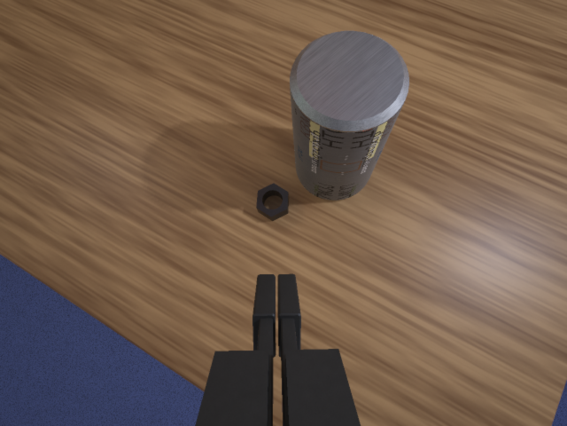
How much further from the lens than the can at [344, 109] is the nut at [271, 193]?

Close to 11.2 centimeters.

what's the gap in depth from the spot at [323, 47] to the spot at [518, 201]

Approximately 9.1 centimeters.

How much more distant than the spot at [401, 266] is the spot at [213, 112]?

My estimate is 5.2 centimeters.

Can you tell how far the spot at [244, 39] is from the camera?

That's 35.2 centimeters.

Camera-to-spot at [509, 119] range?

I'd estimate 30.8 centimeters.

